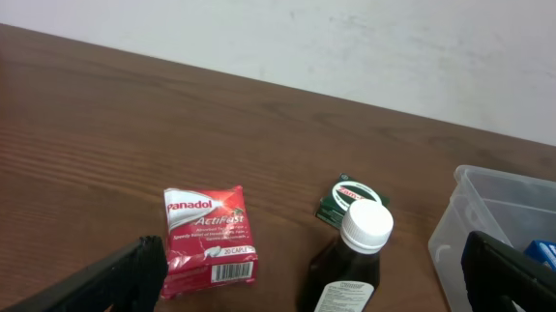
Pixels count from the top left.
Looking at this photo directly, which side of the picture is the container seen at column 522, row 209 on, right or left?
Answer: Right
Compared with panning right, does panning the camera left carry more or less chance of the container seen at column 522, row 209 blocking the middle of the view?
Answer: Less
